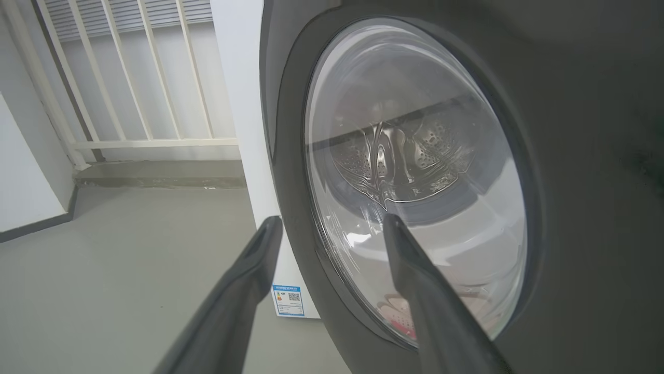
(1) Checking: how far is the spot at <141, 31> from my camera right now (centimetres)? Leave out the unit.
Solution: 110.0
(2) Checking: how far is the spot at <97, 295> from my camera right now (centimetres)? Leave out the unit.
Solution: 73.8
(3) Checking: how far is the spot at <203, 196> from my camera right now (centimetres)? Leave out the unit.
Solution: 124.0
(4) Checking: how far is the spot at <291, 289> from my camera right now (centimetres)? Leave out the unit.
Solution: 58.4
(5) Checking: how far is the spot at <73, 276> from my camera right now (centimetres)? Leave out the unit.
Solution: 81.0
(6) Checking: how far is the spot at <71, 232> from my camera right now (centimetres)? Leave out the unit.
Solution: 104.3
